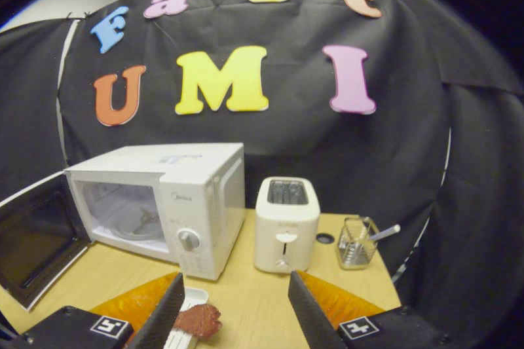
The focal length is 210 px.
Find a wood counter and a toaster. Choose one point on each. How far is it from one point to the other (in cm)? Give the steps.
Wood counter: pixel (255, 345), depth ~ 24.7 cm
Toaster: pixel (285, 225), depth ~ 36.2 cm
Gap in the image plane ~ 21.7 cm
Depth gap = 36.2 - 24.7 = 11.5 cm
Straight-line distance = sqrt(gap in the image plane**2 + depth gap**2) = sqrt(21.7**2 + 11.5**2) = 24.6 cm
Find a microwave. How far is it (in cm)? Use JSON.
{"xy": [177, 205], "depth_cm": 32.6}
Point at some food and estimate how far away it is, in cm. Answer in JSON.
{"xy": [199, 319], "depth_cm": 22.7}
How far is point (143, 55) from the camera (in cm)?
62.5
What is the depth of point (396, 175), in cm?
59.6
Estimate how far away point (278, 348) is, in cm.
23.7
